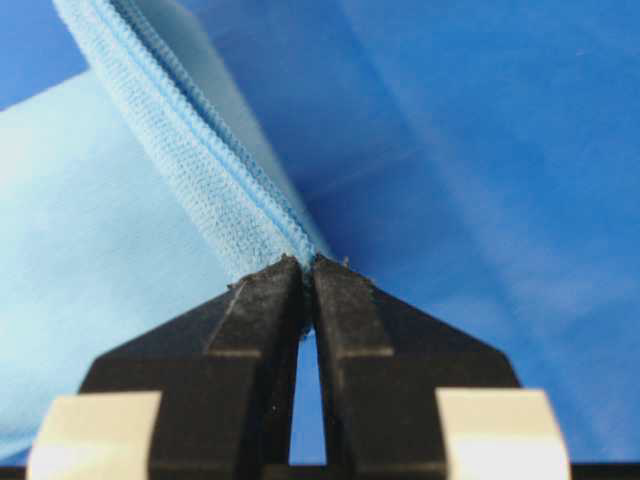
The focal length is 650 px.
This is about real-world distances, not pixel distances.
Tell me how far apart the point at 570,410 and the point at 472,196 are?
92mm

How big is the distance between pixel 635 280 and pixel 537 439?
8.34 inches

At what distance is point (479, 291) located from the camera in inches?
10.24

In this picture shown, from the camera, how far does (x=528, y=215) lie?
0.263 meters

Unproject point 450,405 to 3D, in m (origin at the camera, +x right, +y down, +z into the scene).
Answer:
(0.015, 0.018, 0.074)

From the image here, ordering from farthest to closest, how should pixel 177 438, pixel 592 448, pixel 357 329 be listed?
1. pixel 592 448
2. pixel 357 329
3. pixel 177 438

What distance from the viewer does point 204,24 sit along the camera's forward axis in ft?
0.905

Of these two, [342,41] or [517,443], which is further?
[342,41]

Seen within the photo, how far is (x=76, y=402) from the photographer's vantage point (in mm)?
73

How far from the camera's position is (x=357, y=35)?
278mm

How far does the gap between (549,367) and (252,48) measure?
17.7cm

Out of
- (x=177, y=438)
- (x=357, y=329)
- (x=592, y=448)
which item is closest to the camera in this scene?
(x=177, y=438)

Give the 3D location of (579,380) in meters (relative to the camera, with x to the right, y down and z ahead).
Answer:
(0.101, 0.050, 0.250)

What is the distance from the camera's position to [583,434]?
250 mm

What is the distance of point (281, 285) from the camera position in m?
0.127

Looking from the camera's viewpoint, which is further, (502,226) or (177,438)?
(502,226)

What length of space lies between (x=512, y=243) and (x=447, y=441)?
0.205 metres

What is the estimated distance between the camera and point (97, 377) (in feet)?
0.254

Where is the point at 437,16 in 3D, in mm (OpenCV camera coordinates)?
(52, -100, 280)

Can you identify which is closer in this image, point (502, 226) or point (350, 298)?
point (350, 298)

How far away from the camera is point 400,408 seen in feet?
0.242

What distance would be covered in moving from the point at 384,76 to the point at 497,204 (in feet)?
0.234
